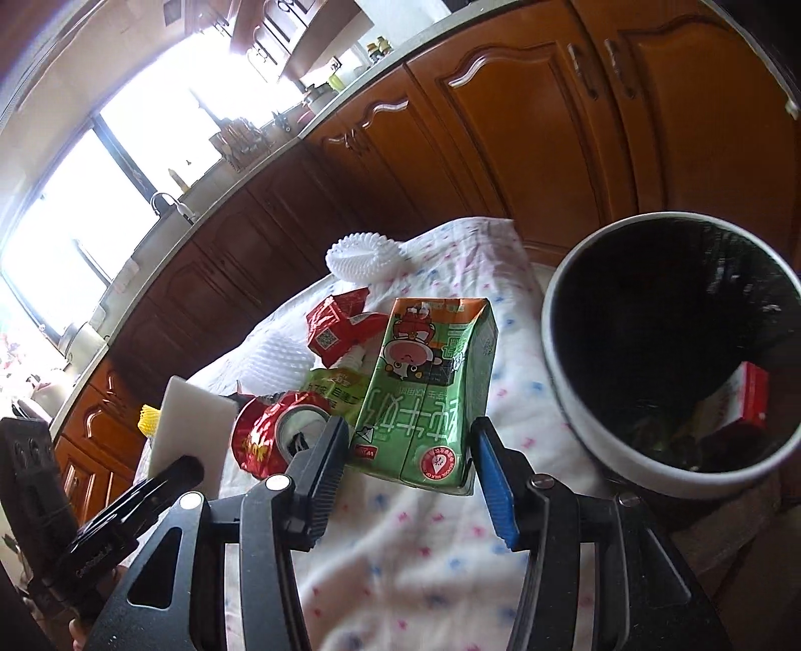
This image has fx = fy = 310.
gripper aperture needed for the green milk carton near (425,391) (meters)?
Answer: about 0.05 m
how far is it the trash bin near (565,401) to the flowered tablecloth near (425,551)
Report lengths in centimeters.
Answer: about 11 cm
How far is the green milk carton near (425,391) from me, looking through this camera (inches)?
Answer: about 5 in
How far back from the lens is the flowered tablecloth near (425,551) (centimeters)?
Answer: about 14 cm
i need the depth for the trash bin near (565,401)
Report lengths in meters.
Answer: about 0.14 m
